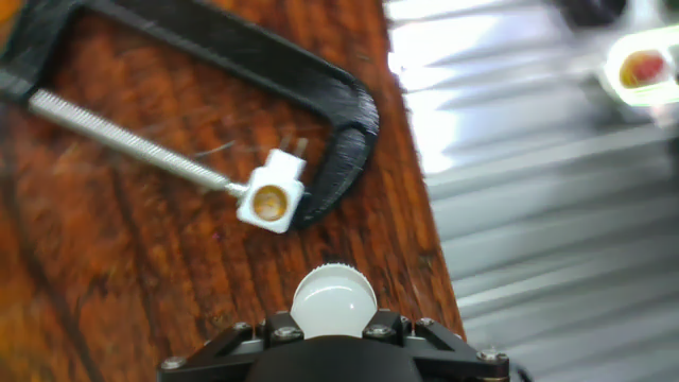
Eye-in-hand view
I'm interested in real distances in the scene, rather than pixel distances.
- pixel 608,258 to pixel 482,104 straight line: 0.196 metres
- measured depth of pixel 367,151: 0.405 metres
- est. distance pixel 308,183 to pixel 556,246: 0.243 metres
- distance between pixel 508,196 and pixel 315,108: 0.197 metres
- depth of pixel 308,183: 0.414 metres
